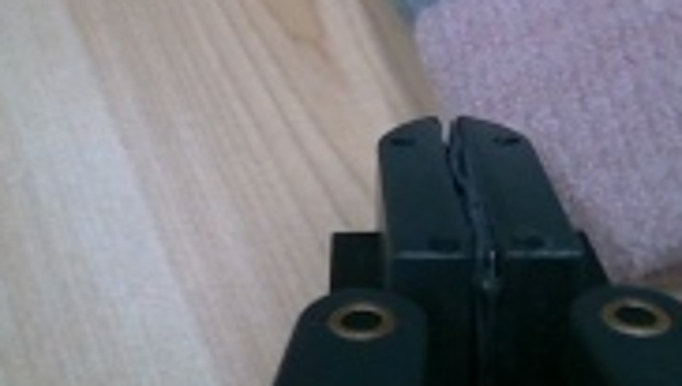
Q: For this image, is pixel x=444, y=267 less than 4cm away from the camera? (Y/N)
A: N.
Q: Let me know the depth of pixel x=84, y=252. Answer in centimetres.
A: It's about 13.8cm away.
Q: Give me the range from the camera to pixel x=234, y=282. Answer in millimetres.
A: About 130mm.
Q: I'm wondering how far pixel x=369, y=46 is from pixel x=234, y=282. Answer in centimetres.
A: Roughly 4.6cm in a straight line.
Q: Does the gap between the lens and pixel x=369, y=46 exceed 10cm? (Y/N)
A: Y.
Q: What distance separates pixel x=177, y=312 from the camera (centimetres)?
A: 13.0cm or so.
